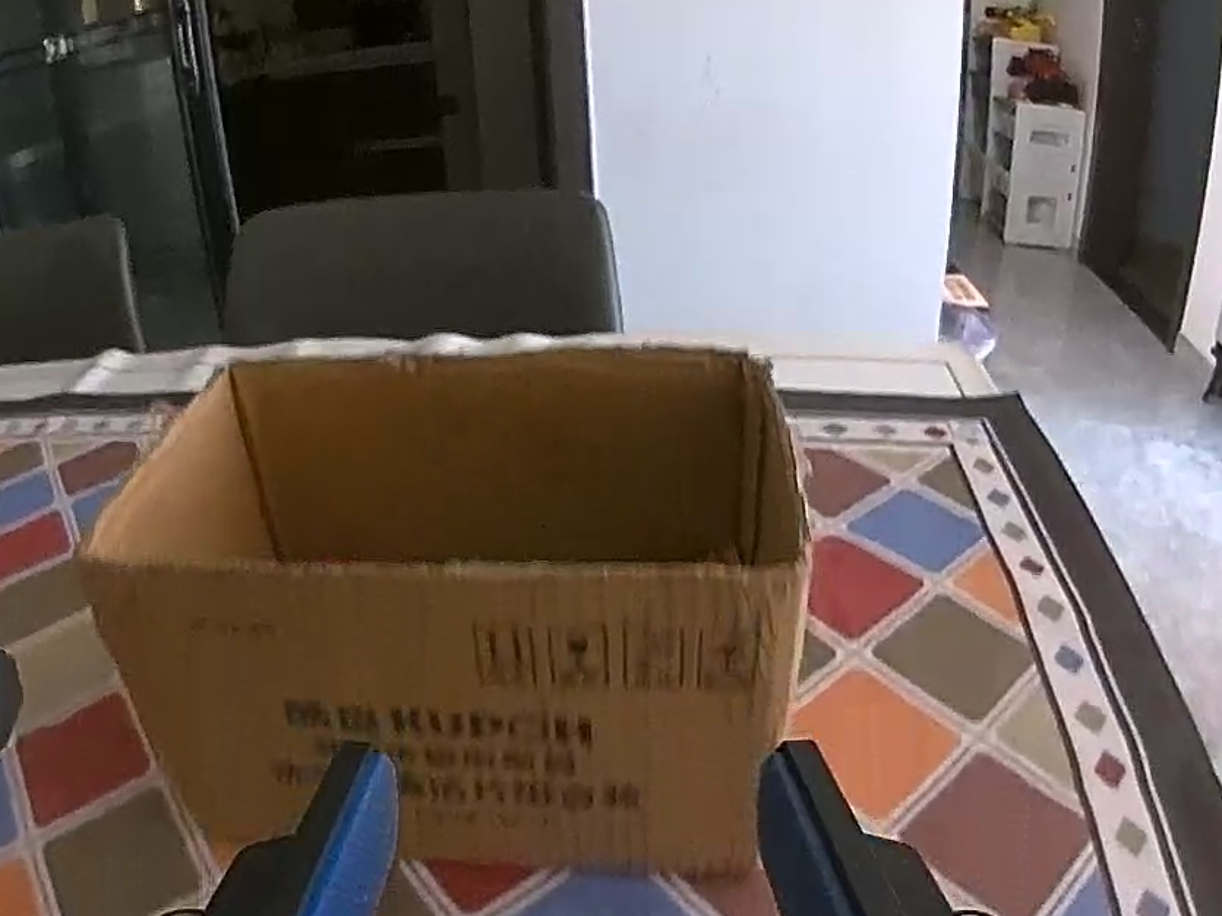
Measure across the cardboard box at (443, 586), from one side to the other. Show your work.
Physical size ~ 20.7 cm
Opposite edges: (426, 858), (459, 338)
Apparent size = sqrt((459 - 426)**2 + (858 - 338)**2) = 521 px
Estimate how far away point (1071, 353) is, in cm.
236.9
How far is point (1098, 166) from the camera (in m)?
2.831
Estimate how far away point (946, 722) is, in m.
0.375
